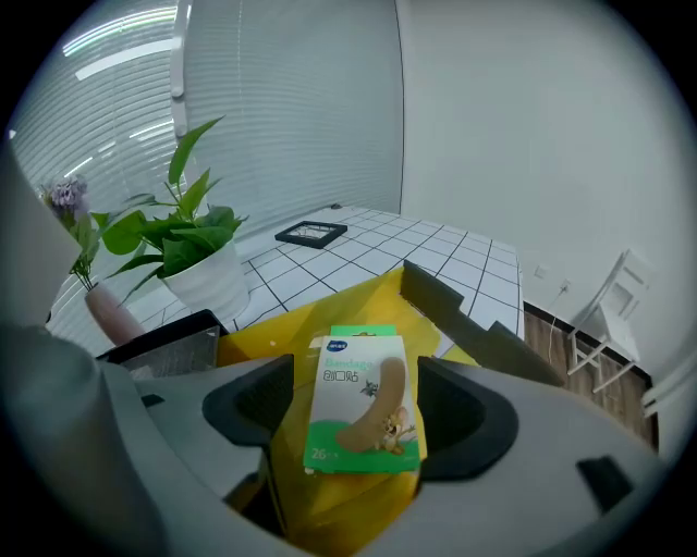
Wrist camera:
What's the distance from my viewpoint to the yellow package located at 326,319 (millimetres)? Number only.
169
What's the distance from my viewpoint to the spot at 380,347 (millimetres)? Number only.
134
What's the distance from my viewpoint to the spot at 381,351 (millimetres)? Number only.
131
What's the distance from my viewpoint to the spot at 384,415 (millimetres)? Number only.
91
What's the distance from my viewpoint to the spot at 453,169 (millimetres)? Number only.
793
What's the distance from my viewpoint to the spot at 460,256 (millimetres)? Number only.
290
